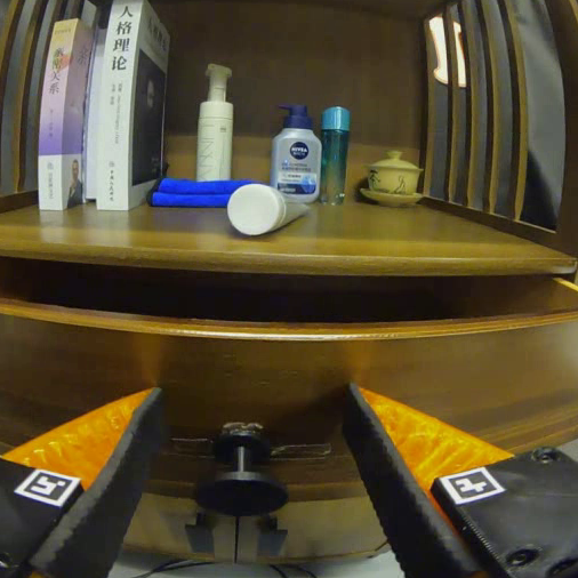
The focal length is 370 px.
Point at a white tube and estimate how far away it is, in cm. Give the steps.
Position in the image: (264, 208)
Endpoints: (230, 197), (286, 223)
Apparent size = sqrt((286 - 230)^2 + (223 - 197)^2) = 62 px
Physical size ≈ 4.3 cm
Distance = focal length * physical size / apparent size = 370 * 4.3 / 62 = 25.7 cm
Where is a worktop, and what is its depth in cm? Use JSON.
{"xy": [229, 245], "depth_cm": 23.6}
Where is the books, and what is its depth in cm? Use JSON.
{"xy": [112, 111], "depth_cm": 32.5}
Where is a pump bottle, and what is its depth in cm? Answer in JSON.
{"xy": [297, 153], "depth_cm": 43.5}
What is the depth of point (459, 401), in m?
0.14
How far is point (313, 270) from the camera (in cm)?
21.8
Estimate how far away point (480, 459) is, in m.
0.08
